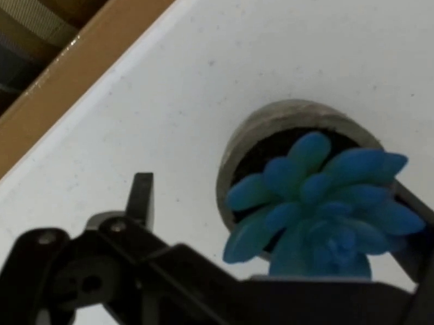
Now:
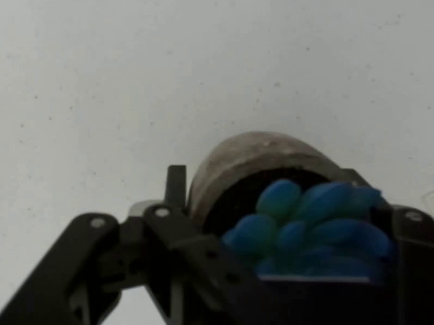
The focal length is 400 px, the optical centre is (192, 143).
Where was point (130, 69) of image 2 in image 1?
out of view
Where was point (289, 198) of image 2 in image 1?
moved
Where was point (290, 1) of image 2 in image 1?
out of view
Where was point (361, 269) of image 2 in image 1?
on the gripper
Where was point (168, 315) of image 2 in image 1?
on the gripper
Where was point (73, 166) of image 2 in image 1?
out of view
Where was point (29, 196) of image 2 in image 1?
out of view
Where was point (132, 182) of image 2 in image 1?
out of view
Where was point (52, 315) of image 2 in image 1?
on the gripper
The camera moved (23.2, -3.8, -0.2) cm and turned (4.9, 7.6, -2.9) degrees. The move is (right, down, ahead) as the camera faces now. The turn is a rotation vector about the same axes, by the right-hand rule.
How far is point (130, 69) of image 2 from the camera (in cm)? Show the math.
Same point in image 1: out of view, so can't triangulate
Depth ≈ 18.7 cm
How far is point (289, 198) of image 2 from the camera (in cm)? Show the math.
Same point in image 1: it moved, so can't triangulate
Depth ≈ 12.6 cm
